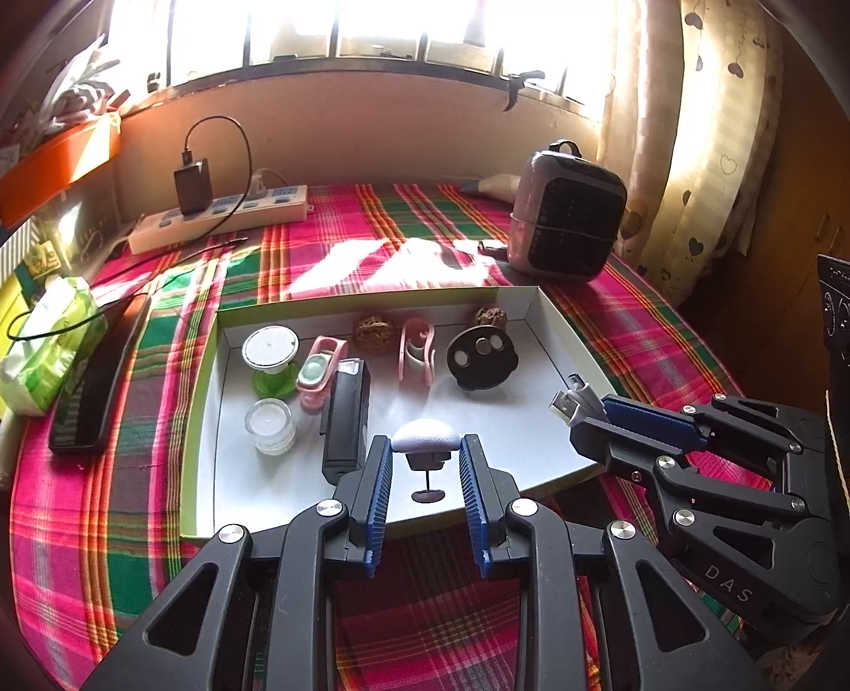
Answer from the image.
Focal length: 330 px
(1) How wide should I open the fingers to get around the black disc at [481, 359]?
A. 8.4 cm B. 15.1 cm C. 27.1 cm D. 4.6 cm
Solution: D. 4.6 cm
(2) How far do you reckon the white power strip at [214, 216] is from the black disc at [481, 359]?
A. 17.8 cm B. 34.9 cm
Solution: B. 34.9 cm
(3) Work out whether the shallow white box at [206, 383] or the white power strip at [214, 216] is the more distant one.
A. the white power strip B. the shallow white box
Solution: A. the white power strip
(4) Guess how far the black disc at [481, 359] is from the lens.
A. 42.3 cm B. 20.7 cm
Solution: B. 20.7 cm
